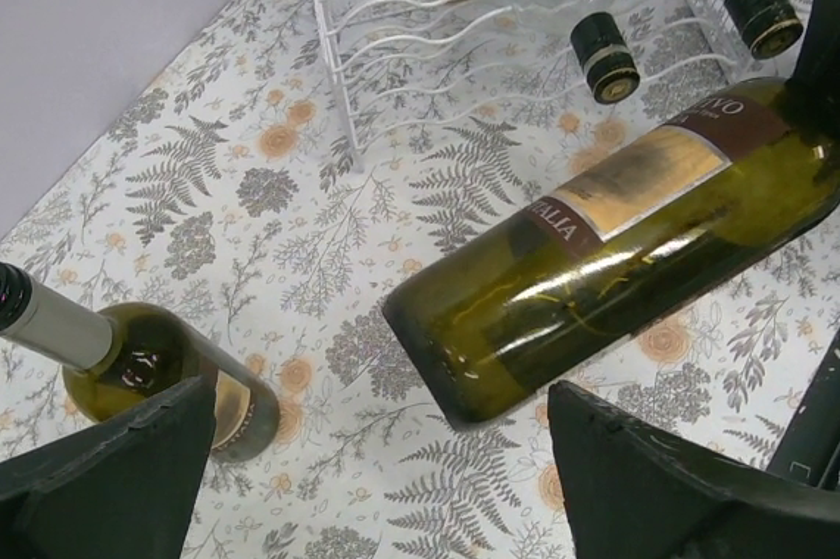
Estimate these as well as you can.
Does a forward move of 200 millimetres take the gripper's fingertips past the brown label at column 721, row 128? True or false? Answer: true
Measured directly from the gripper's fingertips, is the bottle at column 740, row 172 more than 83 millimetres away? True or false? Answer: true
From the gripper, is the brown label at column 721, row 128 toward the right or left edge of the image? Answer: right
